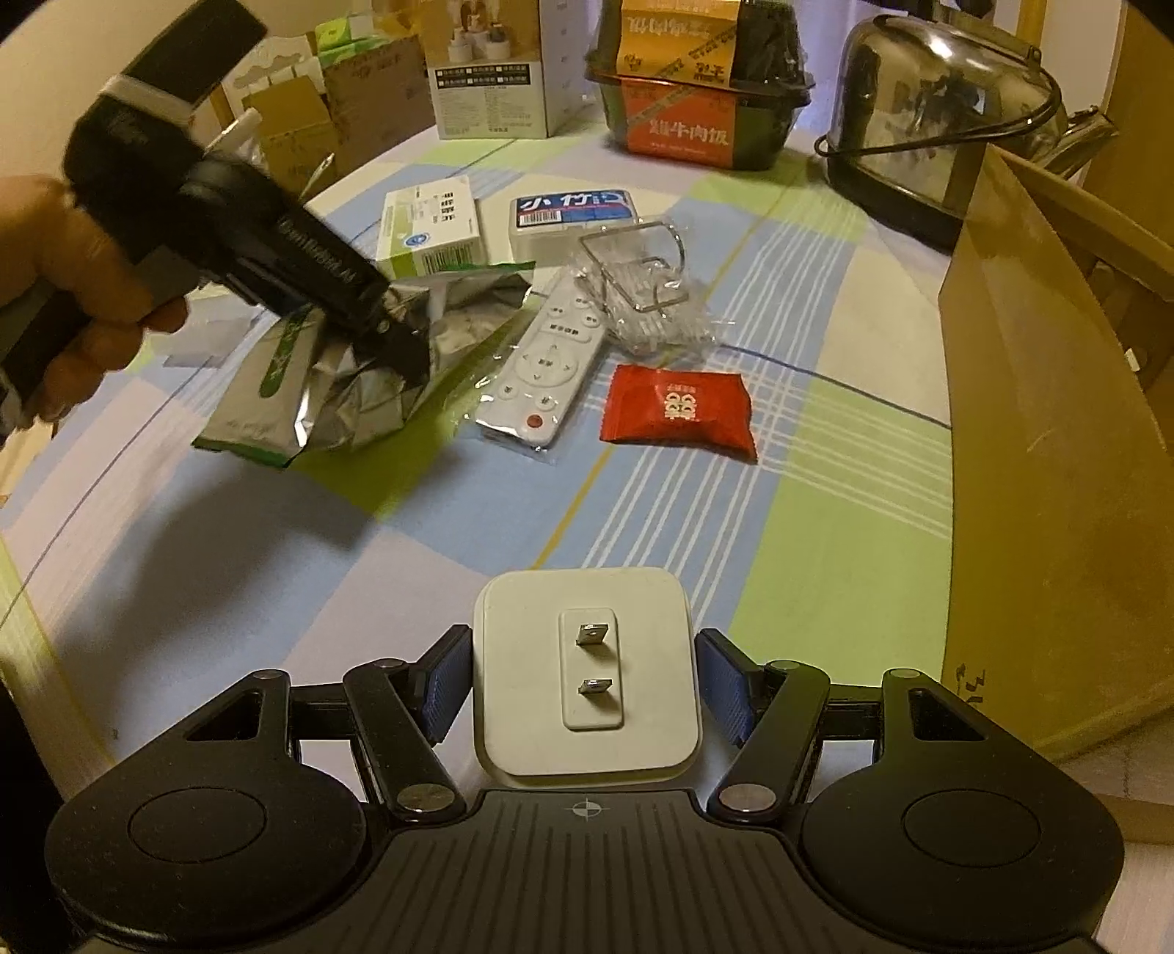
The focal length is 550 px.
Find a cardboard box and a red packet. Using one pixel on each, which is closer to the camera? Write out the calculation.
Cardboard box: pixel (1049, 630), depth ≈ 10.8 cm
Red packet: pixel (703, 409), depth ≈ 23.5 cm
Depths: 10.8 < 23.5
Closer to the camera: cardboard box
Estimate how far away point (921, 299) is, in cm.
31.1
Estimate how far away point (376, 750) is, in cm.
6.7
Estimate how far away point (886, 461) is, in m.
0.24
